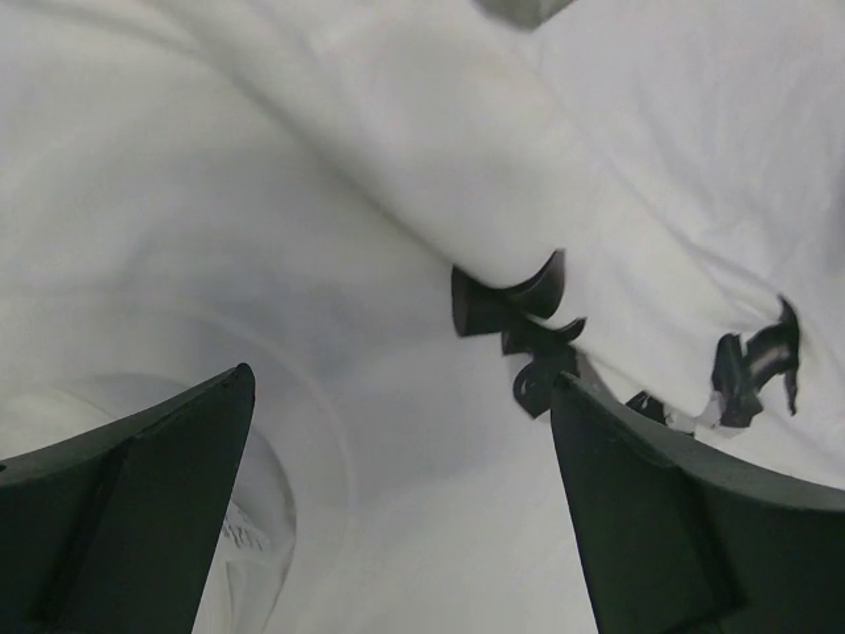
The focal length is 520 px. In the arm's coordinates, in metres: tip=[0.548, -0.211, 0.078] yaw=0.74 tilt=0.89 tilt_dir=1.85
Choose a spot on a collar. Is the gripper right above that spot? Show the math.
Collar: at (285, 464)
Spot straight below the gripper: (335, 350)
Gap right in the image: about -0.019 m
Gap up in the image: about -0.043 m
Image right, in the arm's axes = (cos(yaw), sin(yaw)) = (cos(0.74), sin(0.74)) = (0.738, 0.674)
Image up, in the arm's axes = (-sin(yaw), cos(yaw)) = (-0.674, 0.738)
Move = gap right * image right + gap up * image up = -0.019 * (0.738, 0.674) + (-0.043) * (-0.674, 0.738) = (0.015, -0.045) m
Target = tip + move = (0.548, -0.211) + (0.015, -0.045) = (0.563, -0.256) m
Length of the move = sqrt(0.015^2 + (-0.045)^2) = 0.047 m
Lined up (within 0.02 m)? 0.047 >= 0.02, so no
